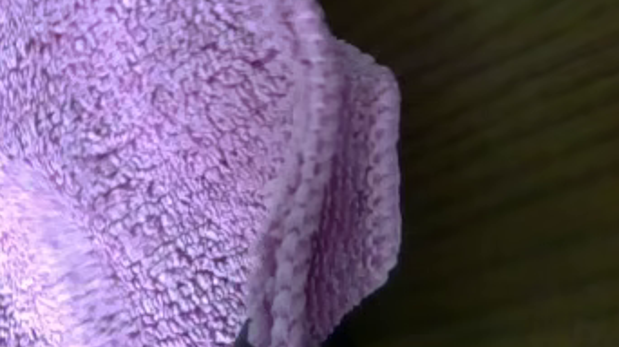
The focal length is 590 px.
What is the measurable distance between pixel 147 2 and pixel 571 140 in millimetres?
73

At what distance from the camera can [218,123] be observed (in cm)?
10.0

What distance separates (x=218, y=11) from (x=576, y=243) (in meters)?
0.064

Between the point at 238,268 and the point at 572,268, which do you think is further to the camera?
the point at 238,268

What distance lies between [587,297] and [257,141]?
0.052 metres

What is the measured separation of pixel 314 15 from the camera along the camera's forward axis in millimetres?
84

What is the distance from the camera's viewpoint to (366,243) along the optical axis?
8.3cm

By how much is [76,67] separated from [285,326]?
71 mm

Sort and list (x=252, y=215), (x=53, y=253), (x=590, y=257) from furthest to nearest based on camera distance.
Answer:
(x=53, y=253) → (x=252, y=215) → (x=590, y=257)

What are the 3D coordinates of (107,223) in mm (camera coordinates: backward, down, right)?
(-116, 10, -40)

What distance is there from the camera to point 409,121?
8.8 cm

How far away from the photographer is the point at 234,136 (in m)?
0.098

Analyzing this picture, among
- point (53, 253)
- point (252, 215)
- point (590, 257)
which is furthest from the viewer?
point (53, 253)

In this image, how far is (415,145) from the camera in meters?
0.088

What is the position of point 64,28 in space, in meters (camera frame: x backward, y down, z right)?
(-0.114, -0.029, -0.049)

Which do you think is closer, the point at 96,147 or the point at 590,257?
the point at 590,257

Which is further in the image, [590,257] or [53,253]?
[53,253]

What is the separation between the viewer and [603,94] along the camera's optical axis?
74mm

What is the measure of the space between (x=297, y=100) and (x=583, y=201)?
1.66 inches

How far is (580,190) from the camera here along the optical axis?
0.254 feet

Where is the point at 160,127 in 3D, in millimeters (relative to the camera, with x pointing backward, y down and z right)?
(-106, -8, -27)

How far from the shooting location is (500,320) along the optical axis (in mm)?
86

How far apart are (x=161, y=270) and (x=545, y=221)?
6.7 centimetres
